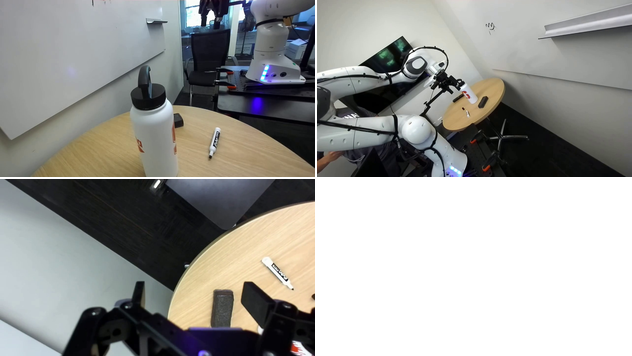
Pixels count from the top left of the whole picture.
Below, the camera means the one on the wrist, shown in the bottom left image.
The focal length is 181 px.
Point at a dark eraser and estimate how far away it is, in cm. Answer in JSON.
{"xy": [221, 308], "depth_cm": 49.5}
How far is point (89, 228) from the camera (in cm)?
125.4
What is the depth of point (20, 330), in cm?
49.1
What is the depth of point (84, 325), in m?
0.10
